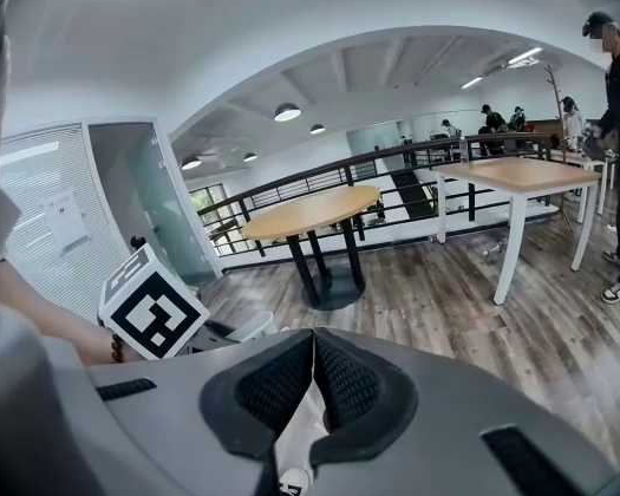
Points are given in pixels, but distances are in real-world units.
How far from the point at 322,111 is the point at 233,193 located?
16.798ft

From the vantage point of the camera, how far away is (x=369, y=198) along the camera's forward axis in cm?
92.7

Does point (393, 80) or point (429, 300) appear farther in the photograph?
point (393, 80)

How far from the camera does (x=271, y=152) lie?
21.267 feet

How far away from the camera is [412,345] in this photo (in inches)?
33.33

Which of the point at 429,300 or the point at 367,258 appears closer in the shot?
the point at 429,300

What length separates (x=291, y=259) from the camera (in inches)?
86.52

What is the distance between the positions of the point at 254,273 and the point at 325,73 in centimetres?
533.8

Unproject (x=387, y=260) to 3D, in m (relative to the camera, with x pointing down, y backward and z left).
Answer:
(0.124, -1.620, -0.744)

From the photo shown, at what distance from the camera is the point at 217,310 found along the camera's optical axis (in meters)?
1.725

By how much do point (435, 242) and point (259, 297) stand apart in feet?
6.123

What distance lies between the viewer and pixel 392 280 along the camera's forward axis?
1.362 metres

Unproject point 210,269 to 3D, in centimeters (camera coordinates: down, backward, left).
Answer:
(32.0, -236.6, 140.9)

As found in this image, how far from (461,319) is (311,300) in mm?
1044

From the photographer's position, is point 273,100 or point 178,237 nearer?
point 178,237

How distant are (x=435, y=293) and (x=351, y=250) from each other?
68.5cm

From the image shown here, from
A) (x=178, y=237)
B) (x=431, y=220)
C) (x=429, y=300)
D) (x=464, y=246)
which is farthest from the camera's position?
(x=178, y=237)

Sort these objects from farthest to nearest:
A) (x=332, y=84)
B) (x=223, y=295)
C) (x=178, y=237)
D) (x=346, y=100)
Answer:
1. (x=346, y=100)
2. (x=332, y=84)
3. (x=178, y=237)
4. (x=223, y=295)

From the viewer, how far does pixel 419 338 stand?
864mm

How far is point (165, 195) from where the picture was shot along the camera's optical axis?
76.59 inches

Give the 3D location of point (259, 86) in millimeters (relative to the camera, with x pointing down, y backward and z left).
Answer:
(-3969, -3389, 1302)

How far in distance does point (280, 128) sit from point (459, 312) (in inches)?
288.71

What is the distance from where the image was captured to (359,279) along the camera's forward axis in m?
1.397
